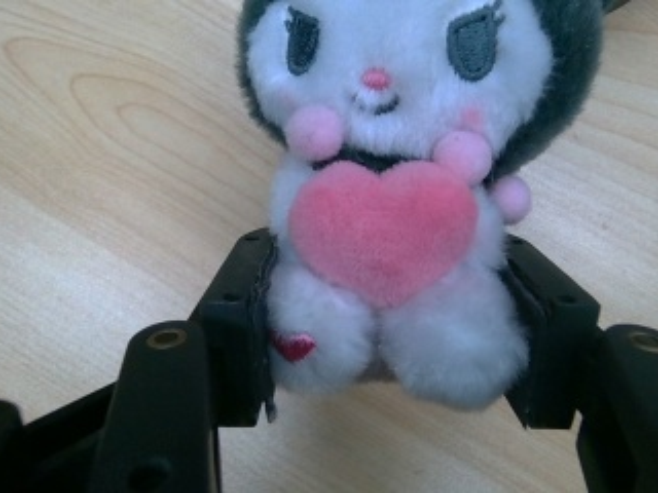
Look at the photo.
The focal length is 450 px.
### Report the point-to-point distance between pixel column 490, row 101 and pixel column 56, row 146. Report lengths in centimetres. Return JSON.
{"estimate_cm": 16.2}

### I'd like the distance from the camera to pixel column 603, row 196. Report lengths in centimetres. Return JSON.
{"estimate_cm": 16.0}

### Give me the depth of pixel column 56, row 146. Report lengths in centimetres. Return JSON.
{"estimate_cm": 16.7}

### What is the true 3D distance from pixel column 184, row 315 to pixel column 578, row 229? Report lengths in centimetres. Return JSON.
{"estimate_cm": 14.5}

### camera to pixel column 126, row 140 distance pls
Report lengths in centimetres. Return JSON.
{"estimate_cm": 16.6}

